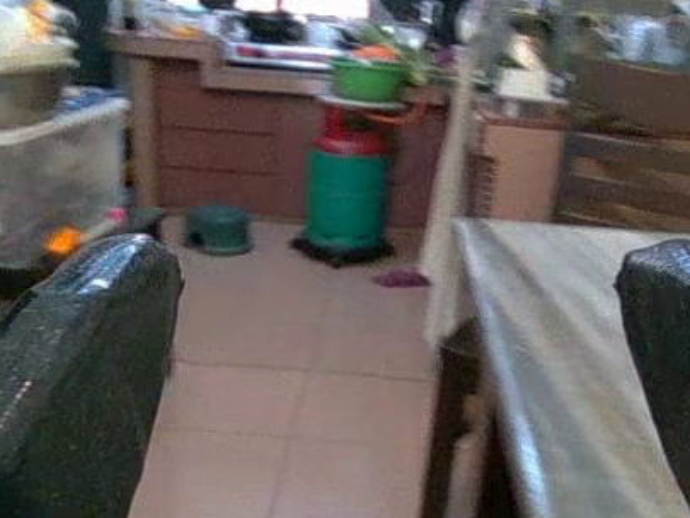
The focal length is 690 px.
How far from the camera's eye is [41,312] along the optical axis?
75 mm

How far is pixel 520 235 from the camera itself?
603 mm

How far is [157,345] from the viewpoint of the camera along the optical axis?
9.3cm

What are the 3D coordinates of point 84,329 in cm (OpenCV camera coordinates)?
(-2.6, 0.7, 7.1)

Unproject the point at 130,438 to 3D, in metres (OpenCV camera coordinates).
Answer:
(-0.025, 0.021, 0.084)

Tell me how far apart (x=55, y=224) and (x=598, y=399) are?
111.6 centimetres

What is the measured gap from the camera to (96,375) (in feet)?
0.24

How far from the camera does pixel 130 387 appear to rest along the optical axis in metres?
0.08

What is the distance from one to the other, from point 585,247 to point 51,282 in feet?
1.83

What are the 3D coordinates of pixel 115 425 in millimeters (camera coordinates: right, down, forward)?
(-25, 18, 79)

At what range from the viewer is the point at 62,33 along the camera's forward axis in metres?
1.24

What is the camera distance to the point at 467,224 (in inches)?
24.80

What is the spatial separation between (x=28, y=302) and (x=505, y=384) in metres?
0.33

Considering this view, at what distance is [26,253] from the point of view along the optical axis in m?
1.19

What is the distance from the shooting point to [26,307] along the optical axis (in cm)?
7.6

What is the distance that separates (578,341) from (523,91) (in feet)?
3.10

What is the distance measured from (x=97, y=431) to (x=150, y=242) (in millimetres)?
31

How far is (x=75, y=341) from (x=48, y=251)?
1271 millimetres
